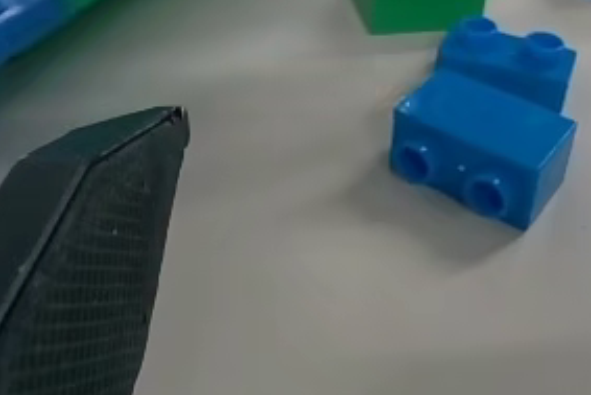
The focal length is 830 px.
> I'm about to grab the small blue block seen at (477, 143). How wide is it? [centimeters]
2.5 cm wide.
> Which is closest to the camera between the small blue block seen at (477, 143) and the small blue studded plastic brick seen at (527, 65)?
The small blue block is nearer.
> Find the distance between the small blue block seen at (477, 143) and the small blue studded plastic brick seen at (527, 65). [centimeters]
The distance is about 4.1 cm.
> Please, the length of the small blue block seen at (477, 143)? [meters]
close to 0.036 m
